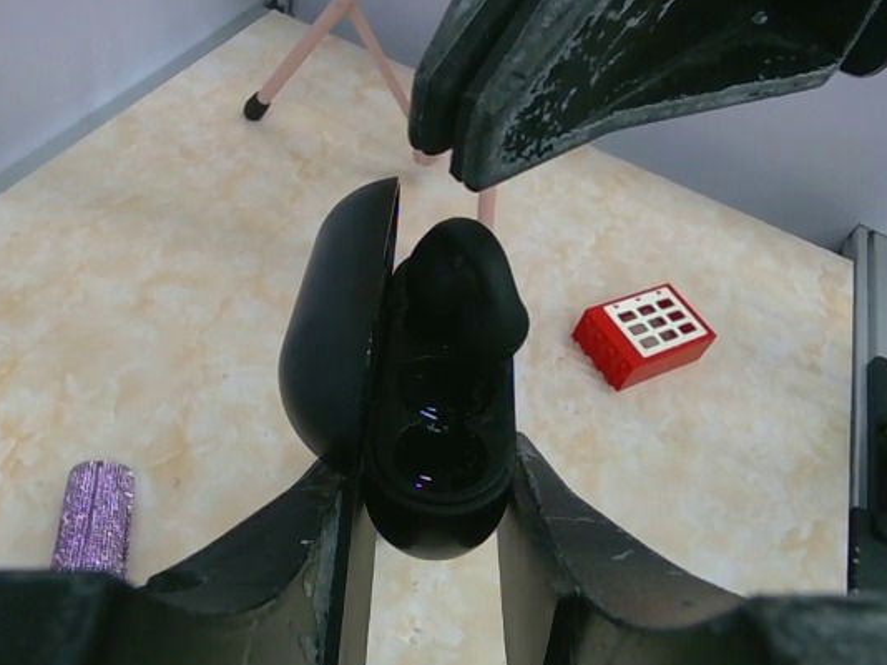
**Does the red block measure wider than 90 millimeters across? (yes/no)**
No.

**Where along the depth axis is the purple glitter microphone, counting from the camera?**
About 379 millimeters.

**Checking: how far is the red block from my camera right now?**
About 576 millimeters.

